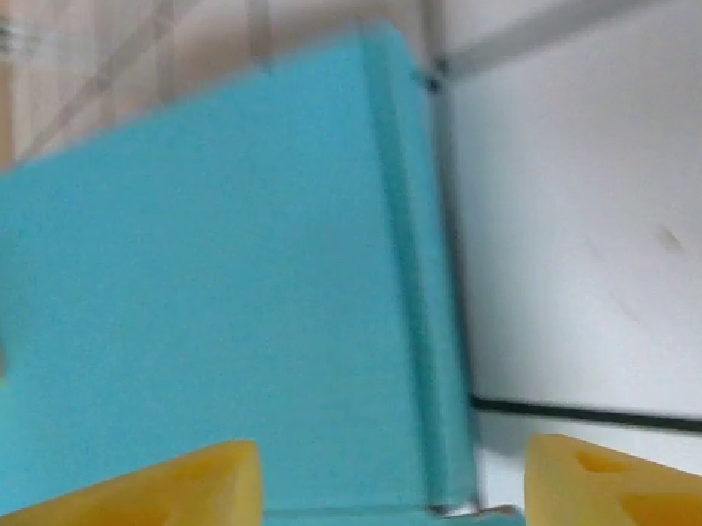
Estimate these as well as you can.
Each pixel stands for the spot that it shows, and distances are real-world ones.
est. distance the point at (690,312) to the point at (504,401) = 2.2 inches
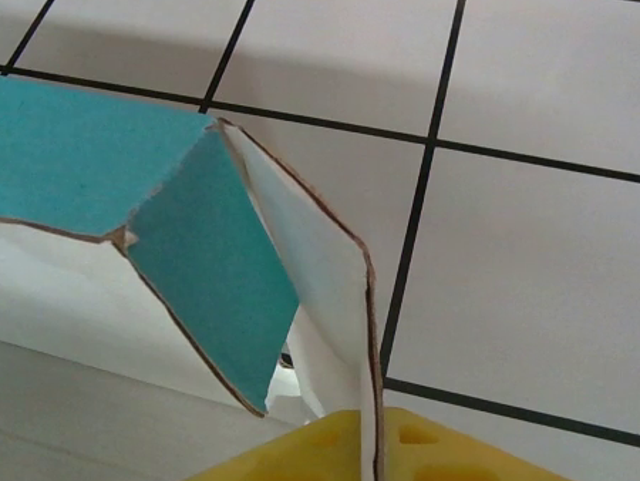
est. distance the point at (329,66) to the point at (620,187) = 5.2 inches
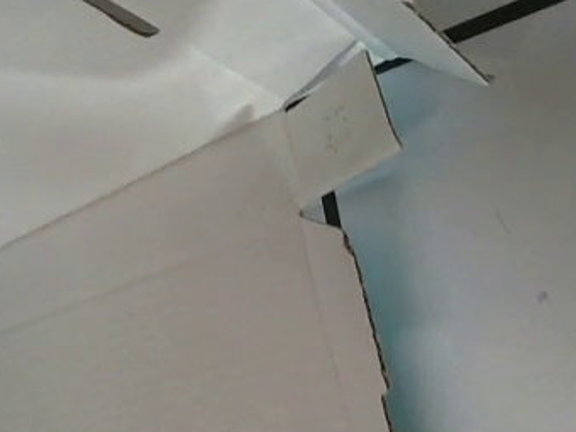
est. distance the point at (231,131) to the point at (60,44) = 2.2 inches
